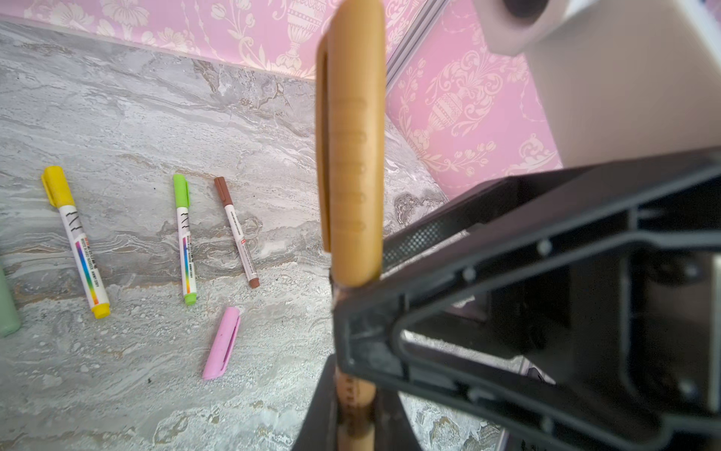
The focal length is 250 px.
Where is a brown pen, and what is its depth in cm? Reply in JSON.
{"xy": [251, 274], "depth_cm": 27.7}
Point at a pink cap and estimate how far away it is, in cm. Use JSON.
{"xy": [221, 350], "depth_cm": 22.7}
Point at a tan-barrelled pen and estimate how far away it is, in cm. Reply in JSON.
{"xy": [356, 36], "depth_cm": 5.0}
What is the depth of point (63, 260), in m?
0.21
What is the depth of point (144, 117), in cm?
31.6
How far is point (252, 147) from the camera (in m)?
0.39
